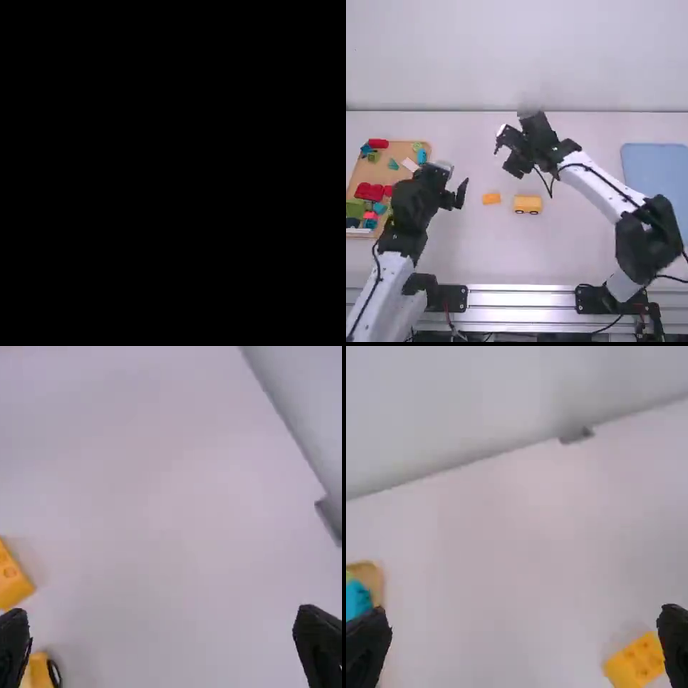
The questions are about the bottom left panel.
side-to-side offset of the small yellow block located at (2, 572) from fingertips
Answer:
Left by 137 mm.
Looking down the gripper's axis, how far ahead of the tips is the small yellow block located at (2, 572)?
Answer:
122 mm.
